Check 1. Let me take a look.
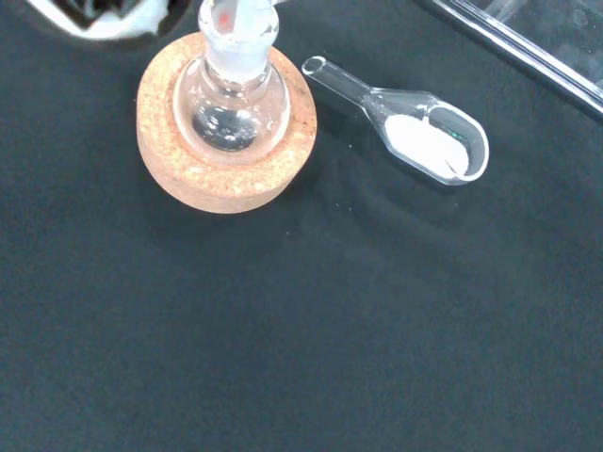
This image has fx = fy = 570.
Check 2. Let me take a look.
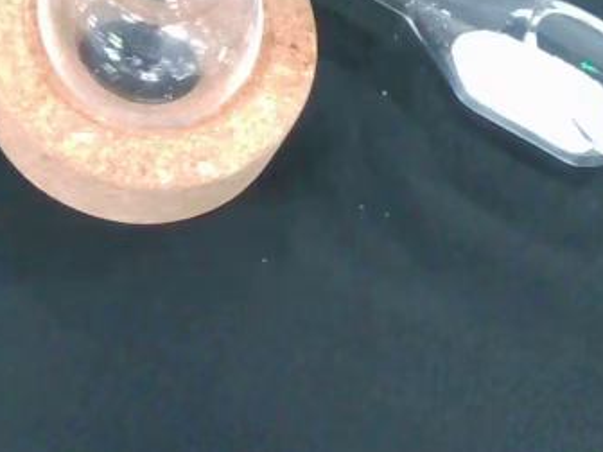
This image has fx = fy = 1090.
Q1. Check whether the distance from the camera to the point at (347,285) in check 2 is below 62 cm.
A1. yes

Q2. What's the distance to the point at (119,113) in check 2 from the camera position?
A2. 24.5 cm

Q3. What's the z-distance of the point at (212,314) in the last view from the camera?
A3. 26.6 cm

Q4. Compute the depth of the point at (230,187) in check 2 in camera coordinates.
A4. 26.3 cm

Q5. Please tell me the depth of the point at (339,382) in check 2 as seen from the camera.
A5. 27.0 cm

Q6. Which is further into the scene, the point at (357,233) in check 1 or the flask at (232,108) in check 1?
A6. the point at (357,233) in check 1

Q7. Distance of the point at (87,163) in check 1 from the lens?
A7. 25.8 cm

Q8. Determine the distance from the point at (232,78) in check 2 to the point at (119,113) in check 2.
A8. 2.7 cm

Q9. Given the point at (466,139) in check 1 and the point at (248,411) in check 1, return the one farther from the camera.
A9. the point at (466,139) in check 1

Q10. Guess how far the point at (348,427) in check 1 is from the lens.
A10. 26.3 cm

